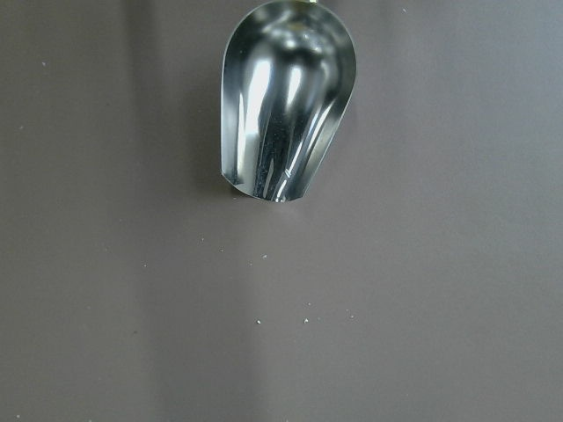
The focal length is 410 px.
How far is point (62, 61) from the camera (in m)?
0.344
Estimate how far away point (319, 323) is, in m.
0.339
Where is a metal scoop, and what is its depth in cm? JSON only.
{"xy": [290, 57], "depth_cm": 30.5}
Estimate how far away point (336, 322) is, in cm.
33.8
